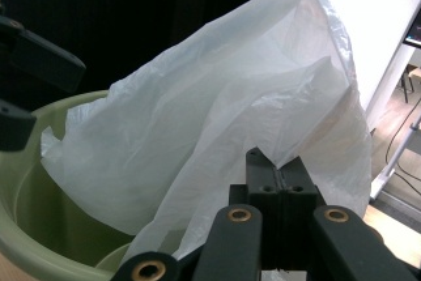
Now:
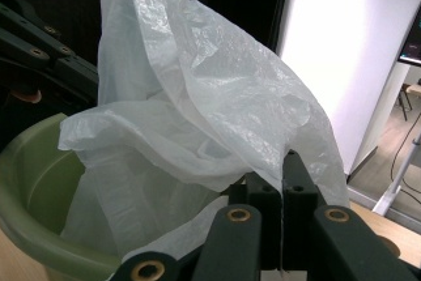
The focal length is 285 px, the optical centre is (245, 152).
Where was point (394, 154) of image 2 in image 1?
[391, 137]
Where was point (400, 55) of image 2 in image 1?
[406, 37]
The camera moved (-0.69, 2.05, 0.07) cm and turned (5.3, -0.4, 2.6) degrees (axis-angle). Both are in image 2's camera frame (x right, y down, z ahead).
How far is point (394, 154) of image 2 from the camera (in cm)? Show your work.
Same point in image 1: (391, 137)
Lens distortion: small
Without the rotation = (391, 137) rotated by (-5.3, 0.4, -2.6) degrees = (393, 157)
Disparity in y = 157 - 154 = 3 px, too small to triangulate
Depth by eye ≈ 250.2 cm
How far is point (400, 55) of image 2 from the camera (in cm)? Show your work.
Same point in image 1: (406, 37)
Lens distortion: small
Without the rotation = (406, 37) rotated by (-5.3, 0.4, -2.6) degrees = (399, 59)
Disparity in y = 59 - 55 = 4 px, too small to triangulate
Depth by eye ≈ 157.7 cm
